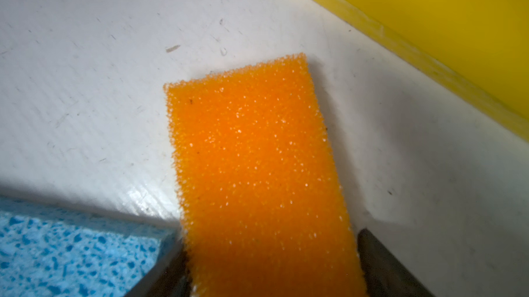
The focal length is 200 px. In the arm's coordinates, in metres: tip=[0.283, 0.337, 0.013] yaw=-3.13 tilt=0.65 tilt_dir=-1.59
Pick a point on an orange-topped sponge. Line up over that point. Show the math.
Orange-topped sponge: at (257, 167)
Going straight down, the gripper lands at: (276, 239)
Gap right in the picture ≈ -0.009 m
Gap up in the picture ≈ 0.032 m
Picture right, in the arm's axes = (cos(yaw), sin(yaw)) = (cos(-3.13), sin(-3.13)) = (-1.000, -0.012)
Picture up, in the arm's axes = (-sin(yaw), cos(yaw)) = (0.012, -1.000)
Move = gap right × picture right + gap up × picture up = -0.009 × (-1.000, -0.012) + 0.032 × (0.012, -1.000) = (0.009, -0.032) m
Target = tip + move = (0.283, 0.337) + (0.009, -0.032) = (0.292, 0.305) m
Distance to move = √(0.009² + (-0.032)²) = 0.033 m
Lined up before the move (within 0.02 m)? 0.033 ≥ 0.02, so no
